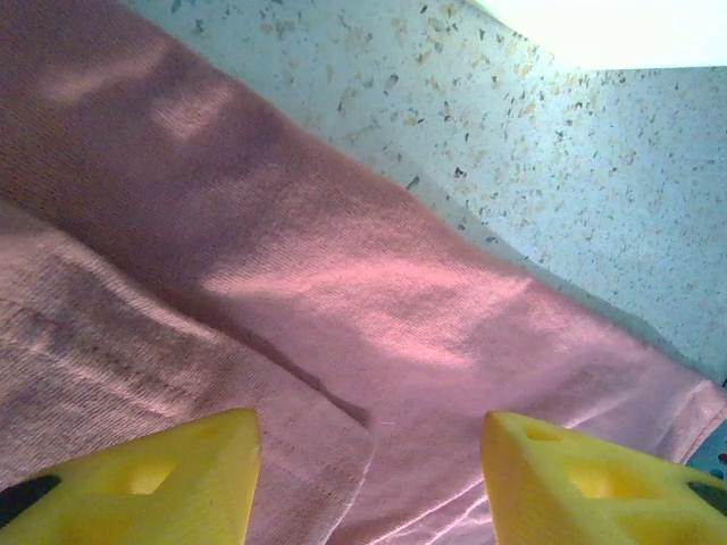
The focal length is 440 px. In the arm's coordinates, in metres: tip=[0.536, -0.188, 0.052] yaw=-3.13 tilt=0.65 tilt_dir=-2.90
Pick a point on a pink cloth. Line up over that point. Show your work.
Pink cloth: at (377, 334)
Where the gripper would land: (294, 365)
Error right in the picture ≈ 0.027 m
Error up in the picture ≈ 0.002 m
Picture right, in the arm's axes = (cos(yaw), sin(yaw)) = (cos(-3.13), sin(-3.13)) = (-1.000, -0.012)
Picture up, in the arm's axes = (-sin(yaw), cos(yaw)) = (0.012, -1.000)
Move = error right · picture right + error up · picture up = 0.027 · (-1.000, -0.012) + 0.002 · (0.012, -1.000) = (-0.027, -0.002) m
New position = tip + move = (0.536, -0.188) + (-0.027, -0.002) = (0.509, -0.190) m
Length of the move = √((-0.027)² + (-0.002)²) = 0.027 m
Lined up before the move (within 0.02 m)? 0.027 ≥ 0.02, so no
